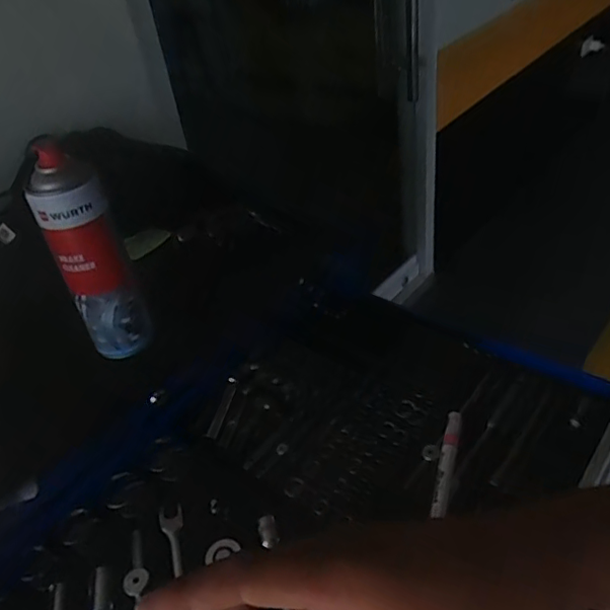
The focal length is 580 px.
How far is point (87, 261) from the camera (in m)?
0.532
